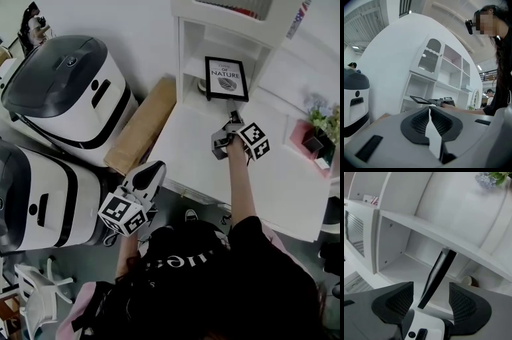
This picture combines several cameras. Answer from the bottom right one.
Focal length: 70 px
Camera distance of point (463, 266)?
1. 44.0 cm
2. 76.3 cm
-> 1
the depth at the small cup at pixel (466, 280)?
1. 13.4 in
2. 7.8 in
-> 1
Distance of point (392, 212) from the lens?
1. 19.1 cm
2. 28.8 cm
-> 1
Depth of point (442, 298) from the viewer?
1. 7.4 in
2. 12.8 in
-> 2
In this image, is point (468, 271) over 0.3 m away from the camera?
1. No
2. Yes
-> 2
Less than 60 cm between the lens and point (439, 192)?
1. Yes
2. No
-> 1
